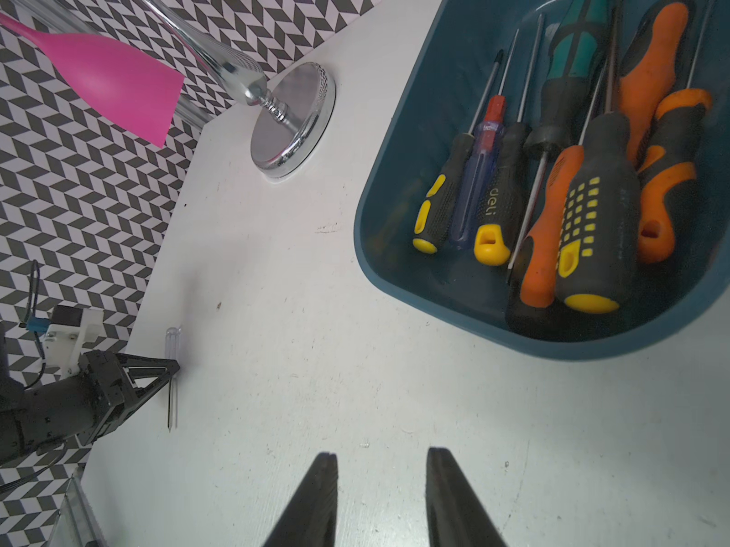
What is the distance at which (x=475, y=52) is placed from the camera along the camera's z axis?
222 mm

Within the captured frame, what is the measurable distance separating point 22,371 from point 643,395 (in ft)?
2.625

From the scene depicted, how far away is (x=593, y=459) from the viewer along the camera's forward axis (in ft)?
0.450

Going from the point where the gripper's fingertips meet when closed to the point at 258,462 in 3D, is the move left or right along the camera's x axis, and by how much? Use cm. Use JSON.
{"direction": "left", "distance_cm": 9.6}

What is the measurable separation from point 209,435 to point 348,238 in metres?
0.245

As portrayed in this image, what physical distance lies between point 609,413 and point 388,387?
0.387ft

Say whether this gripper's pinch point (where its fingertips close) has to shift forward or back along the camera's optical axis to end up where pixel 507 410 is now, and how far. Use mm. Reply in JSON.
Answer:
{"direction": "forward", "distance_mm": 70}

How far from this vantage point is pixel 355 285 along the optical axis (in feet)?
0.844

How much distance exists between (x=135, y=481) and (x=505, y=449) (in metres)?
0.466

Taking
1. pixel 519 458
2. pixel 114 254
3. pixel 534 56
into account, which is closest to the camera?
pixel 519 458

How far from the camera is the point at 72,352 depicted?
1.102ft

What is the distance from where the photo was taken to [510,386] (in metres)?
0.166

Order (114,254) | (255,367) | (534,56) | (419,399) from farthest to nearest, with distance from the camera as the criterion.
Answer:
(114,254), (255,367), (534,56), (419,399)

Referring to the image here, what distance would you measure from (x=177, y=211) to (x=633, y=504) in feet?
2.323

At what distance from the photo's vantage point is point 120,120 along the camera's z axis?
0.327m

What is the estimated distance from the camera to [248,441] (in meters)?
0.276

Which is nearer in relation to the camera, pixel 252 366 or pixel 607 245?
pixel 607 245

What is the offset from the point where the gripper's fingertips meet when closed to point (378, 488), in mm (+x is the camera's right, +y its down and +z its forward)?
(5, 74, 97)

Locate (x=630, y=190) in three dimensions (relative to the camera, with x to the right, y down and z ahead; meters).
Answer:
(0.109, -0.032, 0.130)

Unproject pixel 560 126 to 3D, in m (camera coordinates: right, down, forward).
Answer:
(0.107, -0.075, 0.173)

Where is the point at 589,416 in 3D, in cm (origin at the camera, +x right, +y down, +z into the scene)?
(10.5, 6.3, 14.3)

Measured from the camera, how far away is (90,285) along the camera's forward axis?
566mm

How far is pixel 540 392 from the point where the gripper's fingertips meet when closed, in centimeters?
10.8

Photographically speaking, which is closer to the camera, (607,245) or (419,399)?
(607,245)

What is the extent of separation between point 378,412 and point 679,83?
23.7 centimetres

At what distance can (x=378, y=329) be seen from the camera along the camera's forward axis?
0.754ft

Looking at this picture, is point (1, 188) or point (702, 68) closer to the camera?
point (702, 68)
